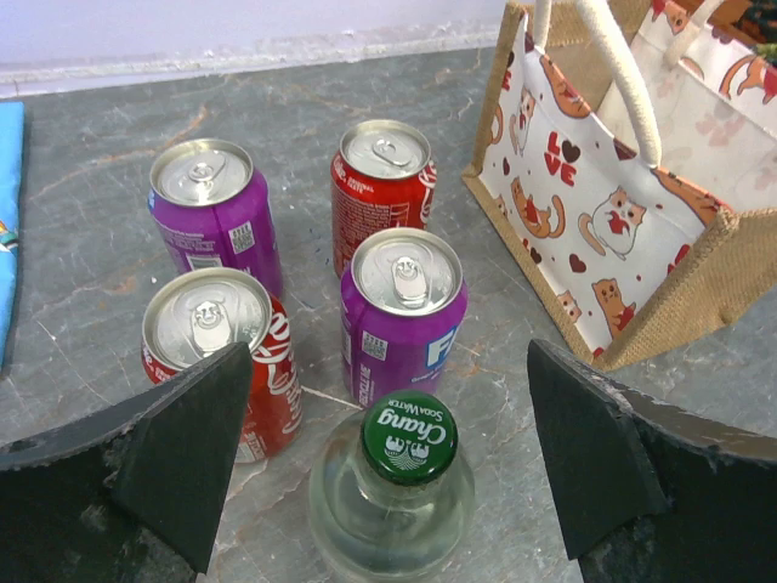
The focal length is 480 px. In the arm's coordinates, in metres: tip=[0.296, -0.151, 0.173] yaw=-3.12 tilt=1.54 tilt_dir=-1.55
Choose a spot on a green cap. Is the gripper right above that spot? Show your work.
Green cap: pixel (408, 428)
Going straight down, the gripper lands at: (369, 491)
Offset right in the image ≈ 0.005 m
Offset up in the image ≈ -0.027 m (as if seen from straight overhead; perspective puts the point's pixel above the landing spot)
Image right, in the arm's axes = (cos(yaw), sin(yaw)) = (cos(-3.12), sin(-3.12)) = (-1.000, -0.022)
Image up, in the arm's axes = (-sin(yaw), cos(yaw)) = (0.022, -1.000)
Move = offset right × image right + offset up × image up = 0.005 × (-1.000, -0.022) + (-0.027) × (0.022, -1.000) = (-0.006, 0.027) m
New position = tip + move = (0.296, -0.151) + (-0.006, 0.027) = (0.290, -0.124) m
Distance to move = √((-0.006)² + 0.027²) = 0.028 m
Lined up (within 0.02 m)? 0.028 ≥ 0.02, so no
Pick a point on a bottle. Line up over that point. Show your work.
Bottle: pixel (392, 482)
Going straight down, the gripper lands at: (369, 491)
Offset right in the image ≈ 0.001 m
Offset up in the image ≈ -0.040 m
Image right, in the arm's axes = (cos(yaw), sin(yaw)) = (cos(-3.12), sin(-3.12)) = (-1.000, -0.022)
Image up, in the arm's axes = (-sin(yaw), cos(yaw)) = (0.022, -1.000)
Move = offset right × image right + offset up × image up = 0.001 × (-1.000, -0.022) + (-0.040) × (0.022, -1.000) = (-0.002, 0.040) m
New position = tip + move = (0.296, -0.151) + (-0.002, 0.040) = (0.294, -0.111) m
Distance to move = √((-0.002)² + 0.040²) = 0.040 m
Lined up before moving (within 0.02 m)? 0.040 ≥ 0.02, so no
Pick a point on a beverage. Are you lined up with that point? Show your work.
Beverage: pixel (384, 175)
Going straight down, the gripper lands at: (369, 491)
Offset right in the image ≈ 0.000 m
Offset up in the image ≈ 0.140 m
Image right, in the arm's axes = (cos(yaw), sin(yaw)) = (cos(-3.12), sin(-3.12)) = (-1.000, -0.022)
Image up, in the arm's axes = (-sin(yaw), cos(yaw)) = (0.022, -1.000)
Move = offset right × image right + offset up × image up = 0.000 × (-1.000, -0.022) + 0.140 × (0.022, -1.000) = (0.003, -0.140) m
New position = tip + move = (0.296, -0.151) + (0.003, -0.140) = (0.299, -0.291) m
Distance to move = √(0.003² + (-0.140)²) = 0.140 m
Lined up (within 0.02 m)? 0.140 ≥ 0.02, so no
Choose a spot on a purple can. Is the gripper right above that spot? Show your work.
Purple can: pixel (209, 201)
Going straight down, the gripper lands at: (369, 491)
Offset right in the image ≈ -0.091 m
Offset up in the image ≈ 0.111 m
Image right, in the arm's axes = (cos(yaw), sin(yaw)) = (cos(-3.12), sin(-3.12)) = (-1.000, -0.022)
Image up, in the arm's axes = (-sin(yaw), cos(yaw)) = (0.022, -1.000)
Move = offset right × image right + offset up × image up = -0.091 × (-1.000, -0.022) + 0.111 × (0.022, -1.000) = (0.093, -0.109) m
New position = tip + move = (0.296, -0.151) + (0.093, -0.109) = (0.389, -0.260) m
Distance to move = √(0.093² + (-0.109)²) = 0.143 m
Lined up (within 0.02 m)? 0.143 ≥ 0.02, so no
